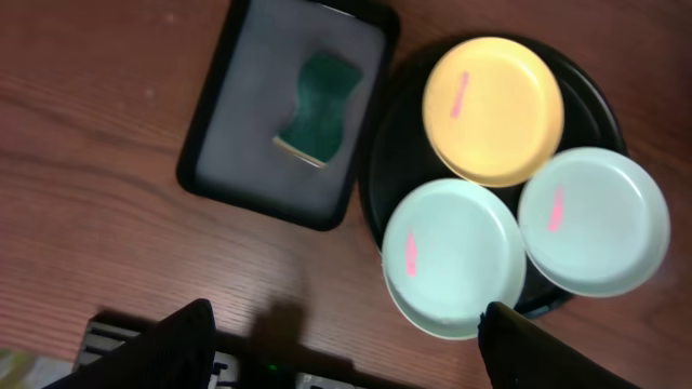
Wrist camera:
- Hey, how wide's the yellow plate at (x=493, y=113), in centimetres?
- Something like 18.5 cm.
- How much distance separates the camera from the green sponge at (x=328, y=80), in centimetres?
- That's 39.8 cm.
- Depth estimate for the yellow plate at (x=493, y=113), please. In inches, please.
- Roughly 17.7 in from the viewpoint.
